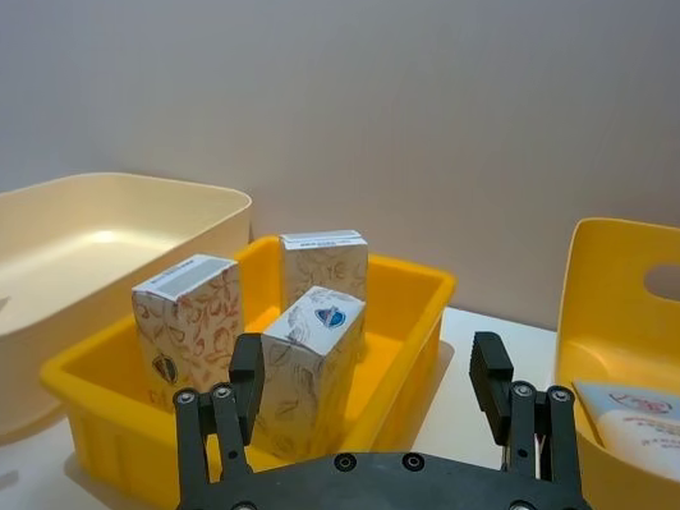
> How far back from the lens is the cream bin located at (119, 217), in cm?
From where the picture was taken, the cream bin located at (119, 217) is about 61.7 cm away.
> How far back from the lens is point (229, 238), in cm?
From where the picture was taken, point (229, 238) is about 49.1 cm away.
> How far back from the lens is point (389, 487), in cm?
From where the picture was taken, point (389, 487) is about 11.5 cm away.
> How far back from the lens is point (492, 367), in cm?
From where the picture was taken, point (492, 367) is about 15.5 cm away.
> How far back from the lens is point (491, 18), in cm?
From where the picture was taken, point (491, 18) is about 39.9 cm away.
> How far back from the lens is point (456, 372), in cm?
From where the picture was taken, point (456, 372) is about 39.9 cm away.
